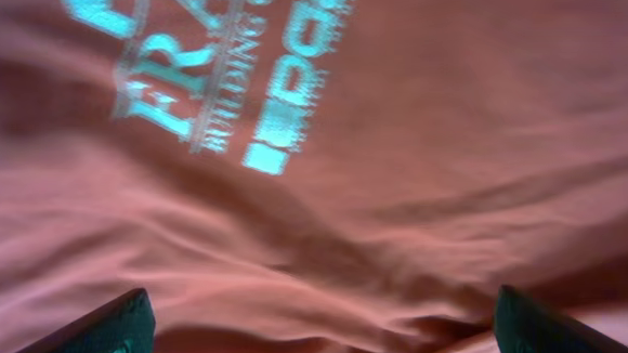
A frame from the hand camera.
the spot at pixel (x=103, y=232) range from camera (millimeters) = 152
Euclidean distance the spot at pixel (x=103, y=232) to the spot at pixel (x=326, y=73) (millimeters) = 115
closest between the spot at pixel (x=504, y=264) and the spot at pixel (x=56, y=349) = spot at pixel (x=56, y=349)
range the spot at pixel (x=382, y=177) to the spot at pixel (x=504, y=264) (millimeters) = 83
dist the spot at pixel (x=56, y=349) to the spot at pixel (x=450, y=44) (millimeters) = 151
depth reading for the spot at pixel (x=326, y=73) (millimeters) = 139
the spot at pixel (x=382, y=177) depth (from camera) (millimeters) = 154
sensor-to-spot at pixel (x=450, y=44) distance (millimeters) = 138
